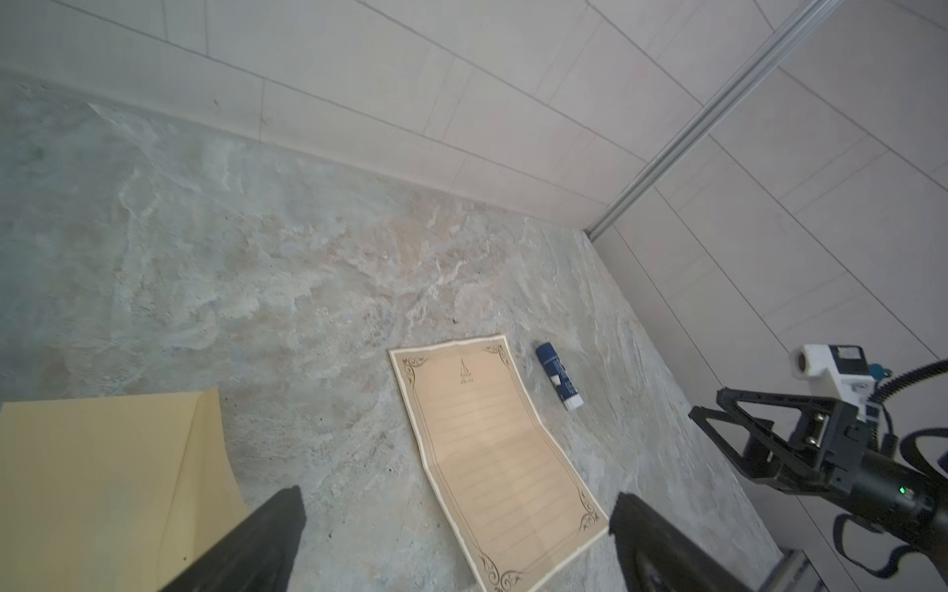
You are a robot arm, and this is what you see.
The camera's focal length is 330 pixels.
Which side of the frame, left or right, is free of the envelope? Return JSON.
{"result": "right"}
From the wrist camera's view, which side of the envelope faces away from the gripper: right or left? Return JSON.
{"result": "left"}
